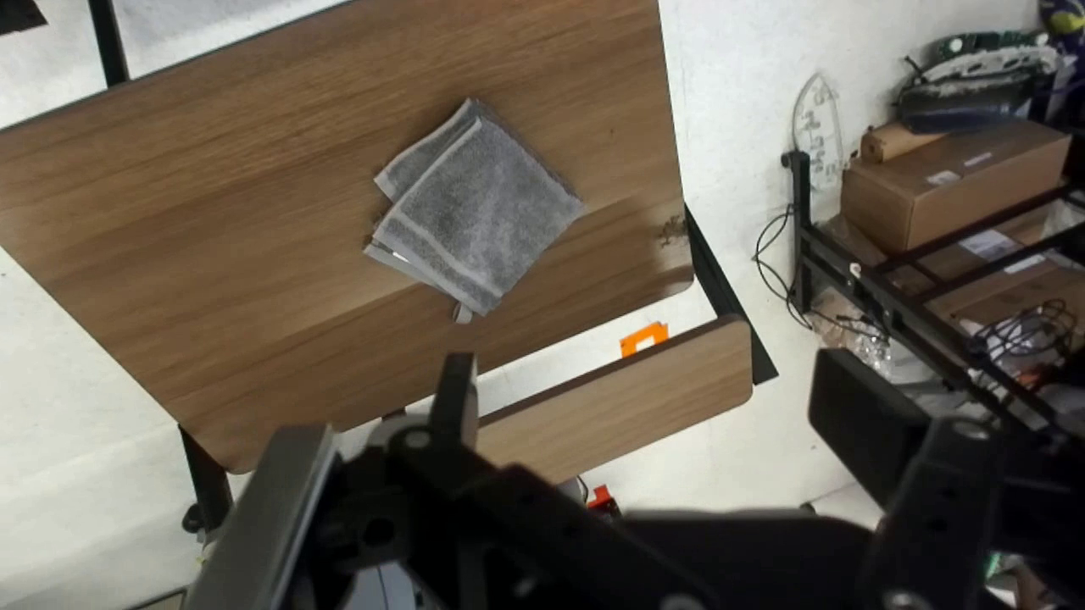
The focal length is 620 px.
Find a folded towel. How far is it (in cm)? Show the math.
Location: (487, 207)
Opposite edges: (404, 273), (527, 149)
Span in the image = √((527 − 404)² + (273 − 149)²) = 175 px
Physical span ≈ 18.5 cm
Depth = focal length × physical span / span in the image = 620 × 18.5 / 175 = 65.5 cm
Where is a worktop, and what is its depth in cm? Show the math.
Location: (212, 220)
Opposite edges: (74, 319), (668, 93)
Span in the image = √((668 − 74)² + (319 − 93)²) = 636 px
Physical span ≈ 61.9 cm
Depth = focal length × physical span / span in the image = 620 × 61.9 / 636 = 60.3 cm
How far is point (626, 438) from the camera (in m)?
0.69
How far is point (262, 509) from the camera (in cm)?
9.3
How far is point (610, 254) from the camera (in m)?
0.72
